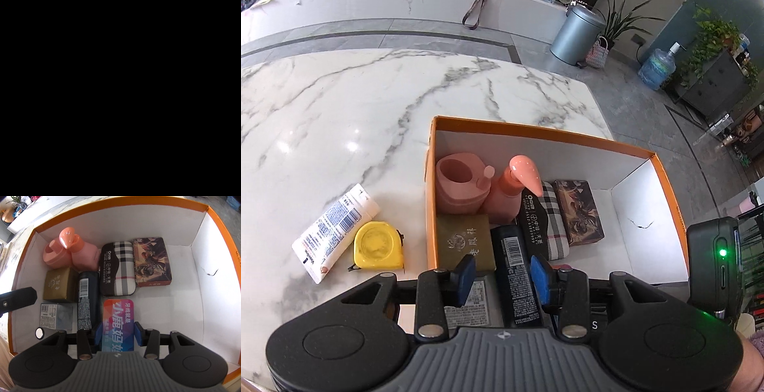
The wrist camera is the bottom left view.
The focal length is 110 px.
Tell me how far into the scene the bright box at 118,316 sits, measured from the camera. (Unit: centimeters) 14.0 cm
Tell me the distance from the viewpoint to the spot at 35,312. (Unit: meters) 0.157 m
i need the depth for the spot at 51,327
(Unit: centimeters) 15.6 cm
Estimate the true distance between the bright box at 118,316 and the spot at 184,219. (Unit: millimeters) 180 mm
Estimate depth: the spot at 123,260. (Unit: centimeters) 18.3 cm
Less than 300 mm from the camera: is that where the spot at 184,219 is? yes
